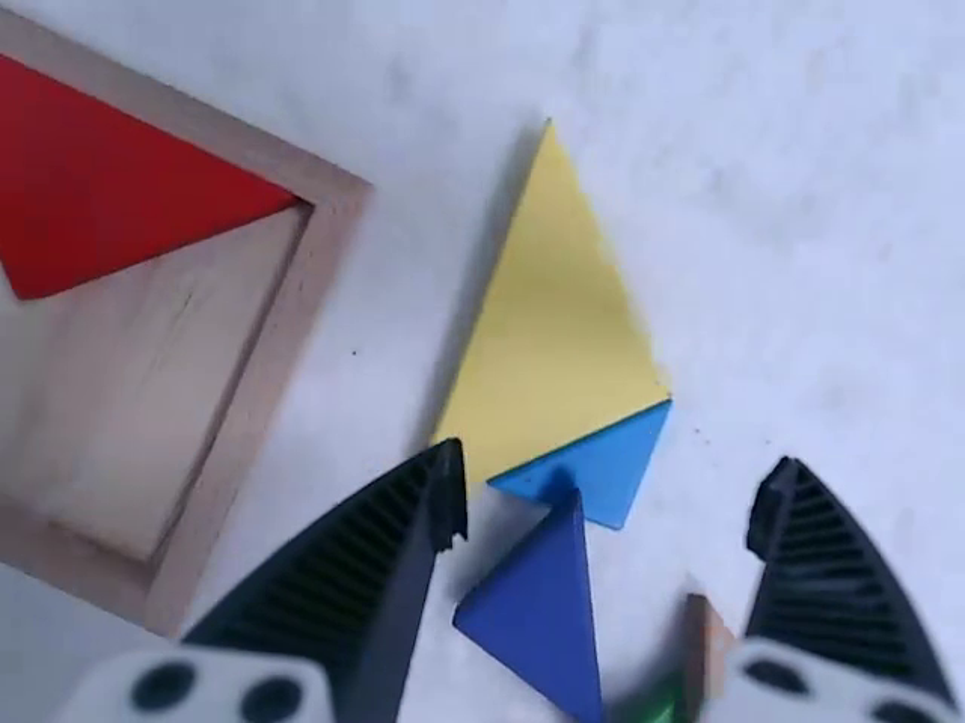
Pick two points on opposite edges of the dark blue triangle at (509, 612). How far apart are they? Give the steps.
Real size ~ 3.4 cm
Edge pixels: (454, 618), (592, 605)
Size in pixels = sqrt((592 - 454)**2 + (618 - 605)**2) = 139 px
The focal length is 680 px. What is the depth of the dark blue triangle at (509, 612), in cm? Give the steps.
Distance from the camera = focal length * real size / size in pixels = 680 * 3.4 / 139 = 16.6 cm
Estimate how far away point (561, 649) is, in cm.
16.7
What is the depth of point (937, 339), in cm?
16.9
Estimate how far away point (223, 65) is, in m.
0.162
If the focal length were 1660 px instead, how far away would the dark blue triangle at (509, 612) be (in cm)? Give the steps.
Distance from the camera = focal length * real size / size in pixels = 1660 * 3.4 / 139 = 40.6 cm
